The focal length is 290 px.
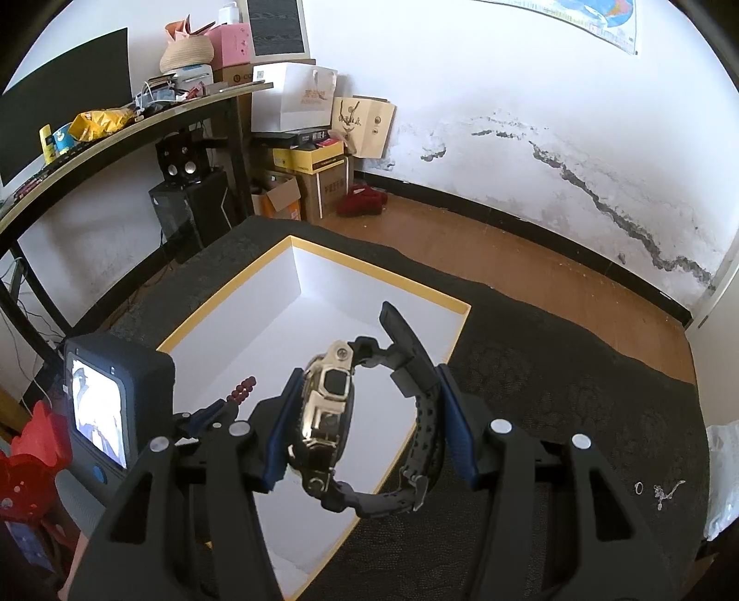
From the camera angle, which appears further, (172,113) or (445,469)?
(172,113)

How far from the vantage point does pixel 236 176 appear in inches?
33.22

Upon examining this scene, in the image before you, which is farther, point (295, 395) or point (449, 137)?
point (449, 137)

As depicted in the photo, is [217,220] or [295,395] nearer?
[295,395]

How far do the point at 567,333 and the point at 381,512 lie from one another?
0.450m

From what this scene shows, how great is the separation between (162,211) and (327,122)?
0.976 meters

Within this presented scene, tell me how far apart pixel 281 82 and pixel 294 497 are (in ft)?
4.419

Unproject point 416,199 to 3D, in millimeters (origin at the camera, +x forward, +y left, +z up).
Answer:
(1608, -270, 618)

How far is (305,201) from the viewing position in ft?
4.291

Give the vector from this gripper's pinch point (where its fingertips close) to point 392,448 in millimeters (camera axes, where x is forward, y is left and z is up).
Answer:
(146, -21, -118)

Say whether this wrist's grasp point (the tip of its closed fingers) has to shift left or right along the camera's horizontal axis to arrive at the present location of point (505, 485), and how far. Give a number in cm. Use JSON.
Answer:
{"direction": "right", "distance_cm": 3.0}

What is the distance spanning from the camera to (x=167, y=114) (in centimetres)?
45.8

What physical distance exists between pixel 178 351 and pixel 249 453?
25.1 centimetres

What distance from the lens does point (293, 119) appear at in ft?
3.526

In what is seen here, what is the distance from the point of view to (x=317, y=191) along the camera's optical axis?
1303 mm

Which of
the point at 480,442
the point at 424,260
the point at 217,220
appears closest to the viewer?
the point at 480,442

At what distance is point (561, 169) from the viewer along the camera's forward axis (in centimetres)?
106.9

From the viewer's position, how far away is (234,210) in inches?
41.03

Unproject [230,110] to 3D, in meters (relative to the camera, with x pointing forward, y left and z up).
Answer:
(0.660, 0.447, 0.610)

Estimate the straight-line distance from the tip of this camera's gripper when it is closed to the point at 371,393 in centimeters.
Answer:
20.2

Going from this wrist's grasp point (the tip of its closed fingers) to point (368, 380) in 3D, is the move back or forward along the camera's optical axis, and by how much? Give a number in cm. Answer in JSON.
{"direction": "forward", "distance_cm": 20.2}

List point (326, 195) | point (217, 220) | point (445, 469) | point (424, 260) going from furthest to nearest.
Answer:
point (326, 195)
point (424, 260)
point (217, 220)
point (445, 469)

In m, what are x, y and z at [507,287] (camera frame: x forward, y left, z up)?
(1.143, -0.599, 0.070)

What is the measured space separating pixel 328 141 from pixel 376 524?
4.636ft

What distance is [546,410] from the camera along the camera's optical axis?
30.2 cm

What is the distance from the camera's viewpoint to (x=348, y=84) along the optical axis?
50.32 inches

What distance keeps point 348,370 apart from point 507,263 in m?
1.356
